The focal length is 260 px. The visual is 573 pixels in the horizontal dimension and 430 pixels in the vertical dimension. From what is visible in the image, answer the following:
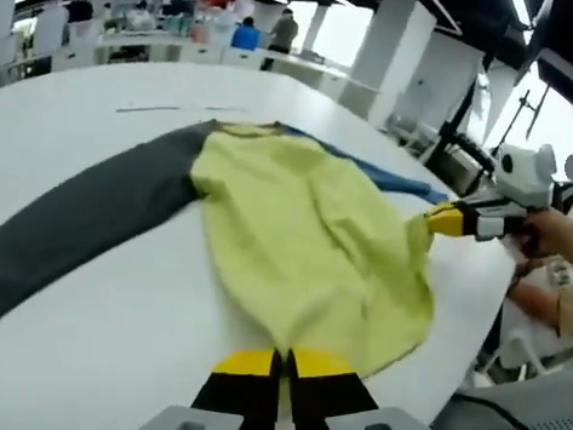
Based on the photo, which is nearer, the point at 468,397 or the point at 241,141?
the point at 468,397

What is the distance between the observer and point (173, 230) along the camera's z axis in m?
0.207

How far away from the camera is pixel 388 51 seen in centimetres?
331.7

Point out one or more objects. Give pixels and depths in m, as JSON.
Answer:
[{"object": "white table", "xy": [101, 354], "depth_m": 0.110}, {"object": "grey sleeve", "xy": [66, 233], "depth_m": 0.159}, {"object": "blue sleeve", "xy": [380, 172], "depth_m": 0.451}]

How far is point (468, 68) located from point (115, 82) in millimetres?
5106

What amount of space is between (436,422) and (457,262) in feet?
0.826

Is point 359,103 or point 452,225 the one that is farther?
point 359,103

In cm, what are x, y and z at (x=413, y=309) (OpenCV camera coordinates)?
(12.0, 8.6, 20.9)

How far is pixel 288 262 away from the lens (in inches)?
7.70

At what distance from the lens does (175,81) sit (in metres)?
0.578

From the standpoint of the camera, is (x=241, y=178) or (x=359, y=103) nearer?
(x=241, y=178)

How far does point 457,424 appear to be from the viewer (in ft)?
0.395

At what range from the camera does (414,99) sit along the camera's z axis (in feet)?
13.451

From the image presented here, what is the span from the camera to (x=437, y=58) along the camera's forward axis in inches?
140.22

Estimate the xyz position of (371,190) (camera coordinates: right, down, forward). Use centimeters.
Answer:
(10.5, -3.1, 30.7)

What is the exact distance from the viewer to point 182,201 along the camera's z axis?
0.234 m

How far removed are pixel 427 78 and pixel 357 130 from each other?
4.652 meters

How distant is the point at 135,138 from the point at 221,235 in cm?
22.0
